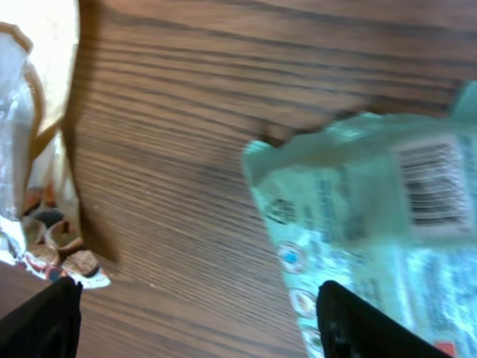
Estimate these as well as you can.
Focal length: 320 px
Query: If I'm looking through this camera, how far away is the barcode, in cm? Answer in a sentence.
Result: I'd say 9.3cm.
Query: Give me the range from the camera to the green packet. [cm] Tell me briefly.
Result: Looks like 10.0cm.
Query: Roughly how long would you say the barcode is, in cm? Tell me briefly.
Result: About 2.8cm.
